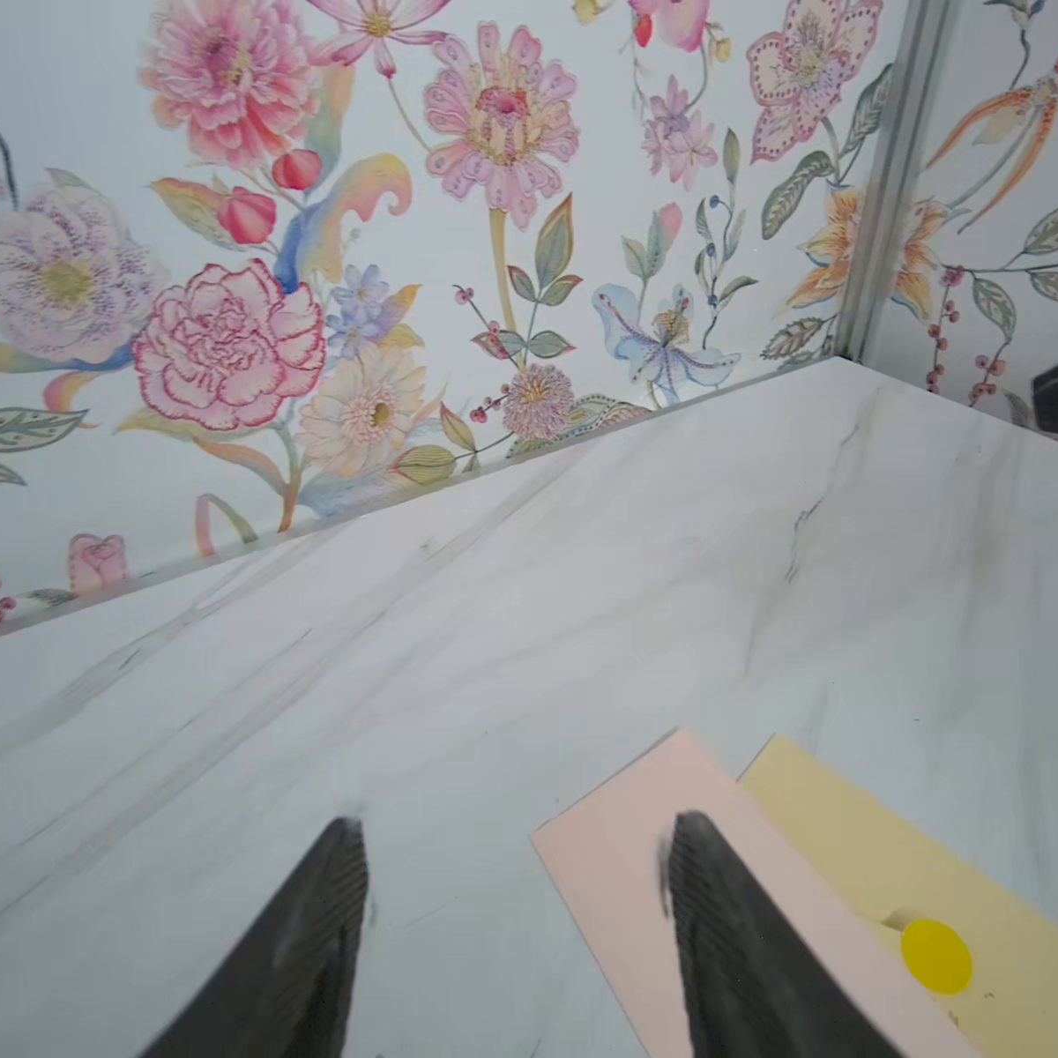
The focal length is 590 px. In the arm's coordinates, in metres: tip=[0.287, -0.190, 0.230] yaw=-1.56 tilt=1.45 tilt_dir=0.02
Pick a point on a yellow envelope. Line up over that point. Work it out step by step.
Yellow envelope: at (1013, 914)
Going straight down, the gripper lands: below the picture
Offset right in the picture ≈ 0.209 m
Offset up in the picture ≈ 0.080 m
Picture right, in the arm's axes = (cos(yaw), sin(yaw)) = (cos(-1.56), sin(-1.56)) = (0.011, -1.000)
Picture up, in the arm's axes = (-sin(yaw), cos(yaw)) = (1.000, 0.011)
Move = offset right × picture right + offset up × picture up = 0.209 × (0.011, -1.000) + 0.080 × (1.000, 0.011) = (0.082, -0.208) m
New position = tip + move = (0.287, -0.190) + (0.082, -0.208) = (0.369, -0.398) m
Distance to move = √(0.082² + (-0.208)²) = 0.224 m
Lined up already (within 0.02 m)? 0.224 ≥ 0.02, so no
